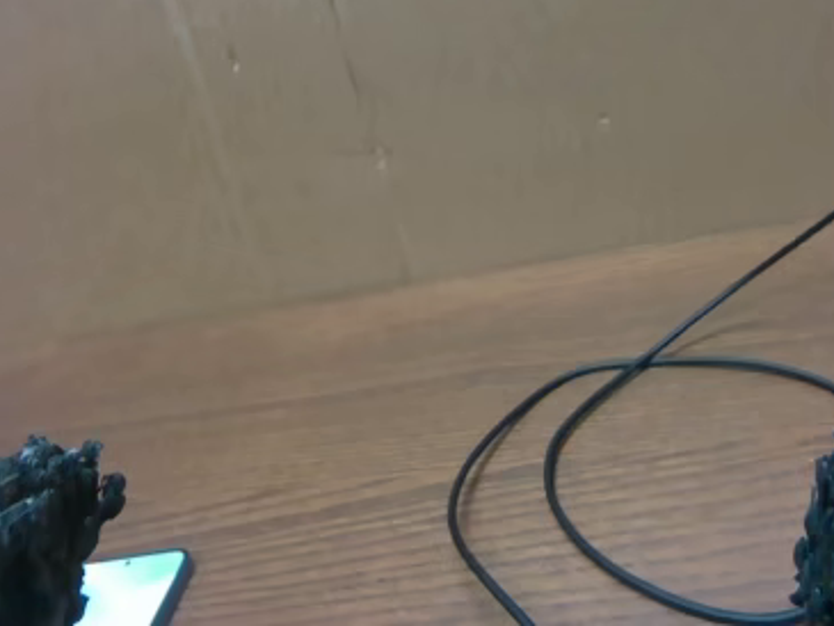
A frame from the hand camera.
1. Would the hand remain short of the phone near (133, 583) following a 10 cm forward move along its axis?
yep
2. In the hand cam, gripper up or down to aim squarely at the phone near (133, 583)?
down
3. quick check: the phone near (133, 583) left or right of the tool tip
left
